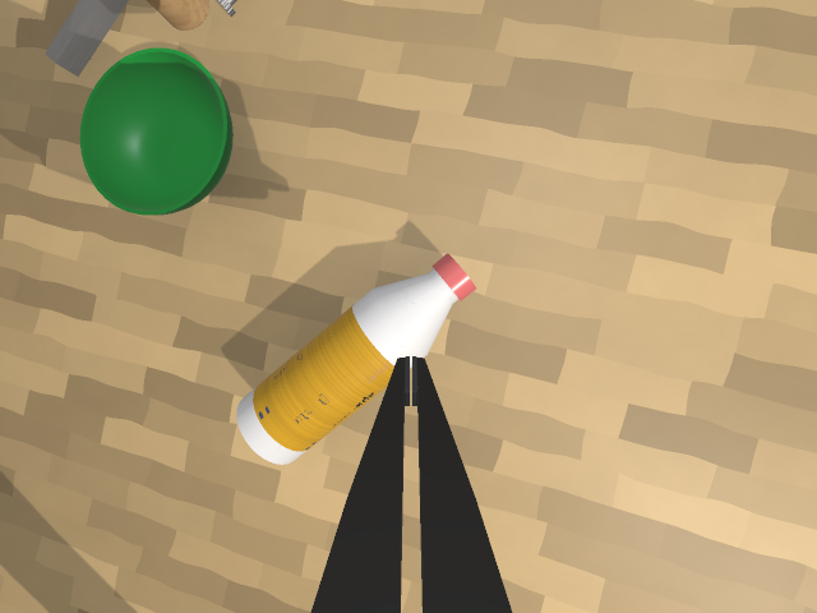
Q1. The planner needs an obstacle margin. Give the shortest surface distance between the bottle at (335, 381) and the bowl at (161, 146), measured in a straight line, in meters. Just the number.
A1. 0.133

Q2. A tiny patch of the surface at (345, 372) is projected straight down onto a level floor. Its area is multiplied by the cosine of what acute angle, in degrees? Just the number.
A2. 10

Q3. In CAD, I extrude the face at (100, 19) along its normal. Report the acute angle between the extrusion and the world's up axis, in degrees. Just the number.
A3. 90

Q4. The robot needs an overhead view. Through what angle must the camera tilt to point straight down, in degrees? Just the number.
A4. 8

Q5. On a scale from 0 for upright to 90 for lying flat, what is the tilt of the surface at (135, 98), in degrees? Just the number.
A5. 41

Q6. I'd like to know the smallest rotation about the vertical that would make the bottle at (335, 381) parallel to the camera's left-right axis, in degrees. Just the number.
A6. 39

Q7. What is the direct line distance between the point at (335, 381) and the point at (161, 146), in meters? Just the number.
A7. 0.251

